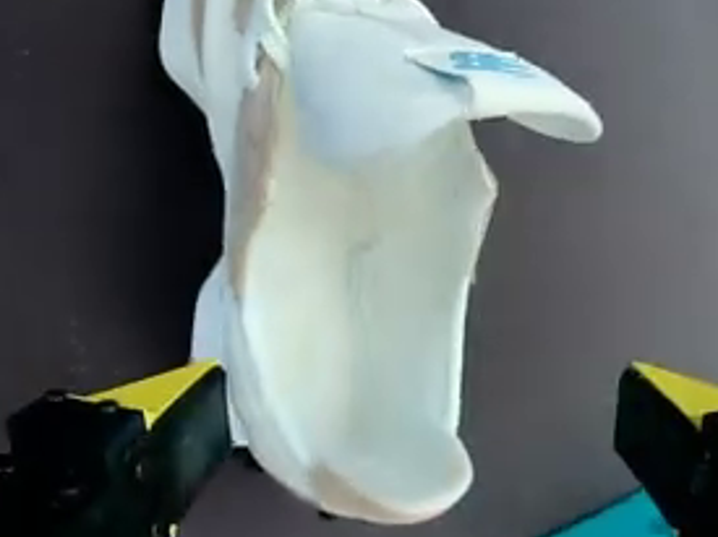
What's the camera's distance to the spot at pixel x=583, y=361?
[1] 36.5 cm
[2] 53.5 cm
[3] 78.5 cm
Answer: 1
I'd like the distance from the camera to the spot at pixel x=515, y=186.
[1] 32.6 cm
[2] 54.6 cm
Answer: 1
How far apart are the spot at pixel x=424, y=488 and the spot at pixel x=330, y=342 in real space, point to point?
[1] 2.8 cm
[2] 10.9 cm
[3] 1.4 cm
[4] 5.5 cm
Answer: 4
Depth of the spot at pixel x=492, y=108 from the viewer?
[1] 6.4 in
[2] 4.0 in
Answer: 2
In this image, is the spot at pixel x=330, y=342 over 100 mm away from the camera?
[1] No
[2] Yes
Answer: 2
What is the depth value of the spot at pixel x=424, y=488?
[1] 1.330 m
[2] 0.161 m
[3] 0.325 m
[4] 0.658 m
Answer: 2
